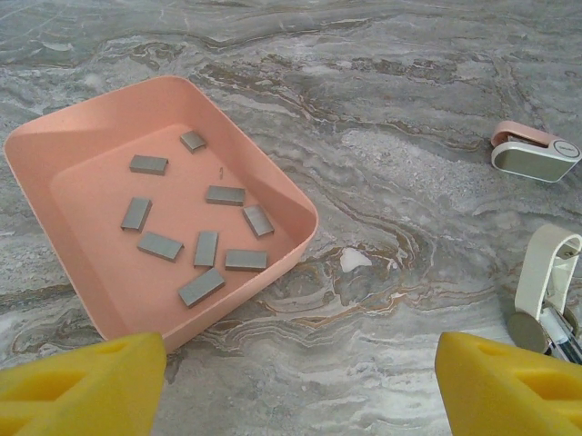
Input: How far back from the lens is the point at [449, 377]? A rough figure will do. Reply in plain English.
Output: The point at [449, 377] sits about 85 millimeters away.
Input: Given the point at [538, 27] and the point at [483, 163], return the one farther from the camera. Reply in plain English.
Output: It's the point at [538, 27].
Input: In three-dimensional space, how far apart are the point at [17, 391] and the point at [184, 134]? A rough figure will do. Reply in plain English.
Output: Just about 252 millimeters.
